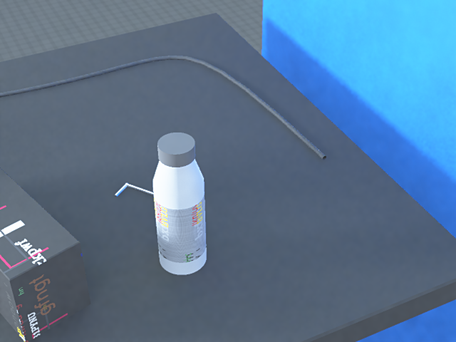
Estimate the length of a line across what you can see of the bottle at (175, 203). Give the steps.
Physical size: about 4.1 cm
Endpoints: (154, 204), (204, 202)
Size in the image = sqrt((204 - 154)^2 + (204 - 202)^2) = 50 px
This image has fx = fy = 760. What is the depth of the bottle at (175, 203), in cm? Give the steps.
Depth = focal length * physical size / size in the image = 760 * 4.1 / 50 = 62.3 cm
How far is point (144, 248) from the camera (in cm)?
69.5
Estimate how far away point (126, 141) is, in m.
0.827
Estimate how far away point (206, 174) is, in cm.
78.1
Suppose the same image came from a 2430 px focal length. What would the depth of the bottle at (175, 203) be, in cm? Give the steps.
Depth = focal length * physical size / size in the image = 2430 * 4.1 / 50 = 199.3 cm
